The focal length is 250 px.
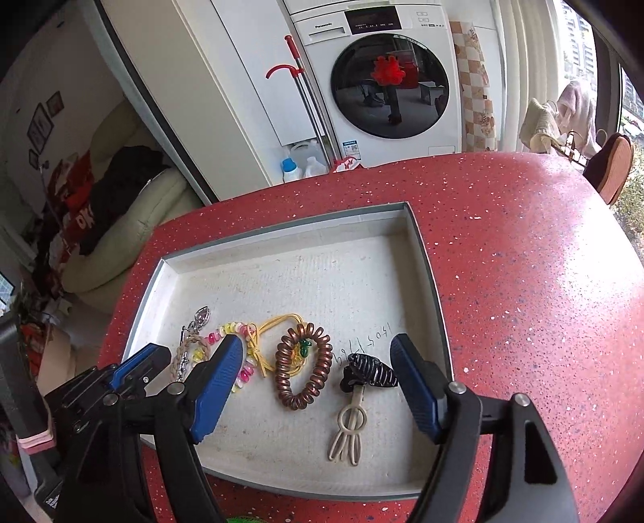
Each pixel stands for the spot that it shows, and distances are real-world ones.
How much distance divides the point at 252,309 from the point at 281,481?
0.150m

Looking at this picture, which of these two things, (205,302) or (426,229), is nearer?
(426,229)

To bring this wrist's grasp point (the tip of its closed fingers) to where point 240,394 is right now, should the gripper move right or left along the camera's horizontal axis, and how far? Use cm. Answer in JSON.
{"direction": "left", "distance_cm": 6.1}

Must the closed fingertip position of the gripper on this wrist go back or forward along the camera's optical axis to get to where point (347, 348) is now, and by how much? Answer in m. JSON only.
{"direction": "forward", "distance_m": 0.043}

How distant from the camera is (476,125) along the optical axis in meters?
0.832

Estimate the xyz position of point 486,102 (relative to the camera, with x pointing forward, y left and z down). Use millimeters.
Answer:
(709, -780, -783)

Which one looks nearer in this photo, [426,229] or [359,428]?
[359,428]

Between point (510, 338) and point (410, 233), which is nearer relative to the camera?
point (510, 338)

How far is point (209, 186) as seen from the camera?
94.4 centimetres

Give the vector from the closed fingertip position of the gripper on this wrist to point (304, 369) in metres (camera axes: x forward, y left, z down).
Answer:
(0.043, 0.009, 0.033)

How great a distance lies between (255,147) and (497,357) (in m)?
0.934

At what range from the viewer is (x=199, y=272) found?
11.06 inches

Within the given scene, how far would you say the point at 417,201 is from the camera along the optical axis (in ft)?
0.792

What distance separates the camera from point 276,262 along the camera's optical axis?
0.247 metres

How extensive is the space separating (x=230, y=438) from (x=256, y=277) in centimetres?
15.4

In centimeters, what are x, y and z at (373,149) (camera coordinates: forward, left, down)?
(101.1, -26.9, -57.7)

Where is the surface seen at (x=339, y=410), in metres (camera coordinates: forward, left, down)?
(0.148, -0.016, 0.091)

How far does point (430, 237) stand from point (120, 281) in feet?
3.958

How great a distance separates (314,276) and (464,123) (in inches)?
47.41

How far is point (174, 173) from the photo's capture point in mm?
887

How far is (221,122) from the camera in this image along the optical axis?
69.9cm

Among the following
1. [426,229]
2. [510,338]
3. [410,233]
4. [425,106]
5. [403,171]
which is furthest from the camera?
[425,106]

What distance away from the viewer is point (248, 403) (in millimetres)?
168

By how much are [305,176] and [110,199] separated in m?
0.924

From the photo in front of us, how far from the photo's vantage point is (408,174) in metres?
0.272

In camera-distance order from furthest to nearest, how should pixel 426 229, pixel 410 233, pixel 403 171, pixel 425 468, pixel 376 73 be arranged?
pixel 376 73 → pixel 403 171 → pixel 426 229 → pixel 410 233 → pixel 425 468

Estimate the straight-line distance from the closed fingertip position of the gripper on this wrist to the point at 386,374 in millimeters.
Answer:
52
